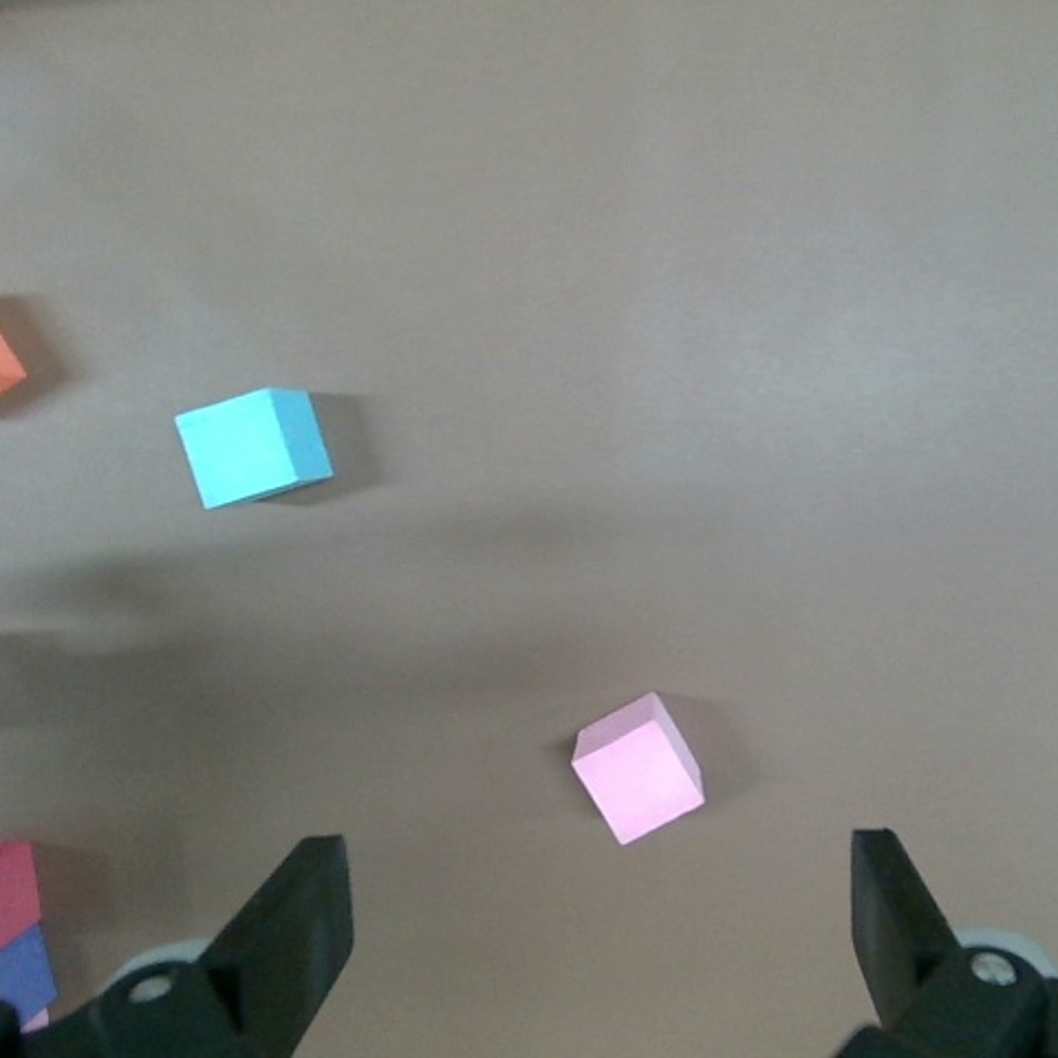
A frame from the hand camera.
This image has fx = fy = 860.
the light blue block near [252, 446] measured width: 0.080 metres
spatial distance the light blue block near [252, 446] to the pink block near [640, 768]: 0.303 metres
